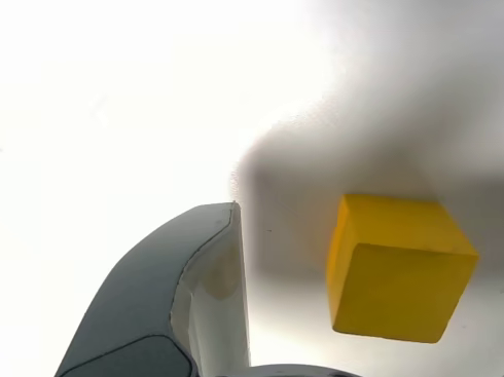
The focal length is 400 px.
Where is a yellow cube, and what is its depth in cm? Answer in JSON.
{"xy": [398, 266], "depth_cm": 13.4}
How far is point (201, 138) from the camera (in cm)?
16.0
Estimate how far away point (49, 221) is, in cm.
18.9
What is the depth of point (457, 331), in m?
0.194
